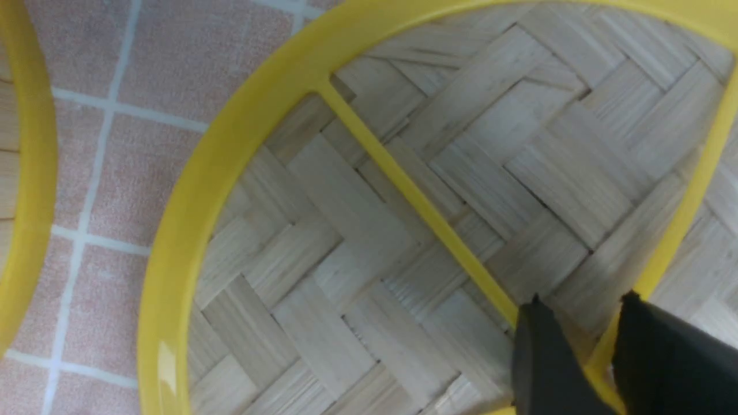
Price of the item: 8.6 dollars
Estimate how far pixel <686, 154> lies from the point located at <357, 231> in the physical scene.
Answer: ~3.4 in
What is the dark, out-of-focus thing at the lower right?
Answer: The gripper's fingers
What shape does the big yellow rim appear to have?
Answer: Round, like a ring
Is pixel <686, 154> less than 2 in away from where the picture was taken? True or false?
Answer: False
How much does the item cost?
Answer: 8.6 dollars
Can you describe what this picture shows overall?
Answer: A woven item made of pale flat strips, with a yellow rim and thin yellow bars, fills most of the view. Part of another yellow-rimmed item shows at the left edge, and both rest on a pinkish surface with a grid of pale lines. A dark, blurry gripper reaches in at the lower right.
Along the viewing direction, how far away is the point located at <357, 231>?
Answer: ~5.4 in
